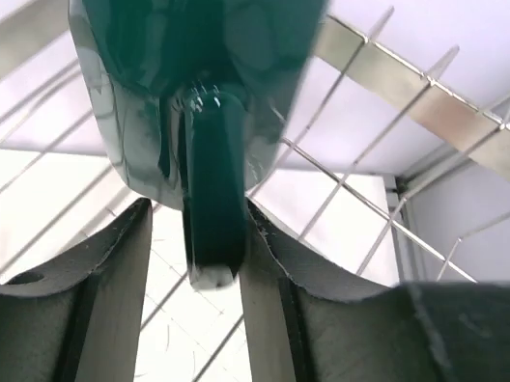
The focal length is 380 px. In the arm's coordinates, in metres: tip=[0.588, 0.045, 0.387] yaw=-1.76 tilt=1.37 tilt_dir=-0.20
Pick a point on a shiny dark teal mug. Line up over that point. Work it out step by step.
Shiny dark teal mug: pixel (196, 13)
Going straight down, the gripper lands at: (192, 204)
Gap right in the picture ≈ -0.003 m
Gap up in the picture ≈ 0.020 m
Picture right, in the arm's axes = (cos(yaw), sin(yaw)) = (cos(-1.76), sin(-1.76)) = (-0.188, -0.982)
Picture up, in the arm's axes = (-sin(yaw), cos(yaw)) = (0.982, -0.188)
Move = gap right × picture right + gap up × picture up = -0.003 × (-0.188, -0.982) + 0.020 × (0.982, -0.188) = (0.020, -0.001) m
New position = tip + move = (0.588, 0.045) + (0.020, -0.001) = (0.608, 0.044) m
Length of the move = √(0.020² + (-0.001)²) = 0.02002 m
Lined up already (within 0.02 m)? 0.02002 ≥ 0.02, so no
